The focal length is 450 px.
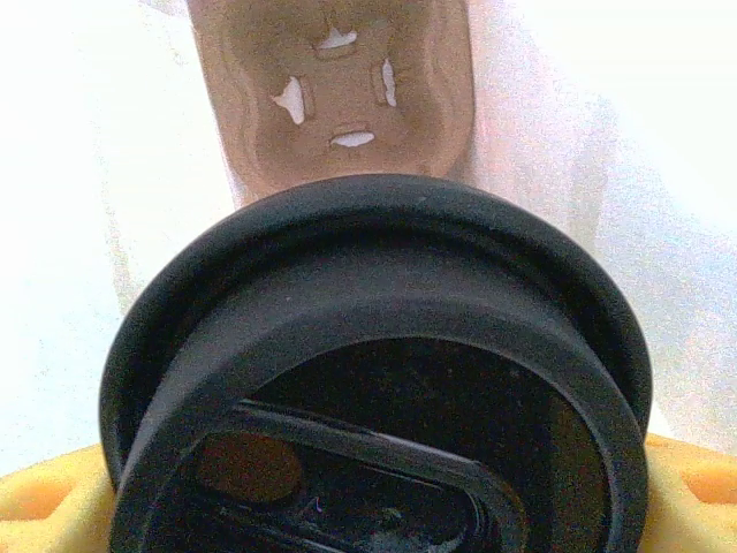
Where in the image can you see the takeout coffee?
(380,346)

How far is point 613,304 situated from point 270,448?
0.05m

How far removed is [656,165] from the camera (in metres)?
0.24

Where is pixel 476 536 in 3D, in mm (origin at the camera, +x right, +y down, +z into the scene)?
(17, 42, 72)

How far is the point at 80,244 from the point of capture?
24.7cm

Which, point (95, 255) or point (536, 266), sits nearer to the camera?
point (536, 266)

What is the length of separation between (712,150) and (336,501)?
0.905 ft

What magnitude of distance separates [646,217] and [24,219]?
1.130ft

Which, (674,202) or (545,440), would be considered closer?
(545,440)

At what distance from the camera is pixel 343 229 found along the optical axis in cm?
6.1

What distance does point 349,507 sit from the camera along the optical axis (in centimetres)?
6.9

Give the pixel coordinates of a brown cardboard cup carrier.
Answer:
(426,115)

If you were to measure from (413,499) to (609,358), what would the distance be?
0.123 ft

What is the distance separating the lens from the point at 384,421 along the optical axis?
6.2cm

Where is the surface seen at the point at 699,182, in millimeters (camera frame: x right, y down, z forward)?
(182, -52, 246)

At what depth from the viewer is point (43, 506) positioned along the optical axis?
6.4cm

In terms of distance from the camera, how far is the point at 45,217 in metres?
0.24

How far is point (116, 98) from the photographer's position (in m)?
0.22
